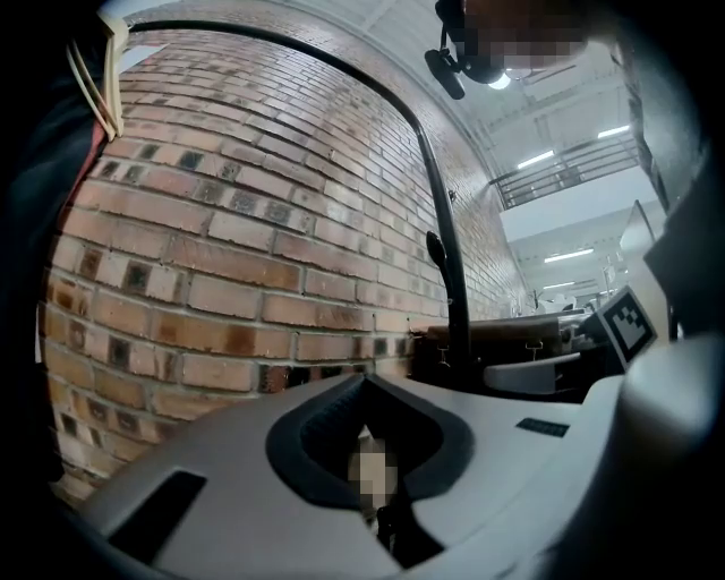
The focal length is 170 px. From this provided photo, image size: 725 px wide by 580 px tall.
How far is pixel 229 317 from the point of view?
230mm

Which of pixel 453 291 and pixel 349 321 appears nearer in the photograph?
pixel 453 291

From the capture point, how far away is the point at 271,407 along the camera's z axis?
0.218 feet

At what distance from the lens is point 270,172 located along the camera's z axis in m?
0.30

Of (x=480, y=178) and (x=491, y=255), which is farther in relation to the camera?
(x=480, y=178)

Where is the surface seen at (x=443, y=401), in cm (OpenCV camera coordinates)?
(3.8, 5.4, 6.9)

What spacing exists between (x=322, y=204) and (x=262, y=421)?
1.324 feet

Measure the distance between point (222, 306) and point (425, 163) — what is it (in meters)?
0.41

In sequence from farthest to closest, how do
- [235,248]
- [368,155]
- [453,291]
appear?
1. [368,155]
2. [235,248]
3. [453,291]

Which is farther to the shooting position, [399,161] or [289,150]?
[399,161]

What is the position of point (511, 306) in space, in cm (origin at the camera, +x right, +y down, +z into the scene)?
(55.8, 6.6, 53.0)

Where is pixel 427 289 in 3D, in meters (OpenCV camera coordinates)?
(0.217, 0.001, 0.564)

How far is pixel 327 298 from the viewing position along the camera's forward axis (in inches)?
13.43

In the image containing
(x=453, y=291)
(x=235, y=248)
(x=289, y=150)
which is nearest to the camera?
(x=453, y=291)

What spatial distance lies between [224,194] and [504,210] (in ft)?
13.93

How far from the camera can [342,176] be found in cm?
41.6

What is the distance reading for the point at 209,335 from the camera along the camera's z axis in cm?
20.6

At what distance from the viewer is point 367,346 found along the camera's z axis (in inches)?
14.99

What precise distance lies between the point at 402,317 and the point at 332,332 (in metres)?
0.22

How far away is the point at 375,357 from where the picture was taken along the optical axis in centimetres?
38.9

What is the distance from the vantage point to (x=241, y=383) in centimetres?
22.2

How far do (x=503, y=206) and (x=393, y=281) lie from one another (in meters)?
3.98

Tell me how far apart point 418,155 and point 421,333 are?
0.89 meters
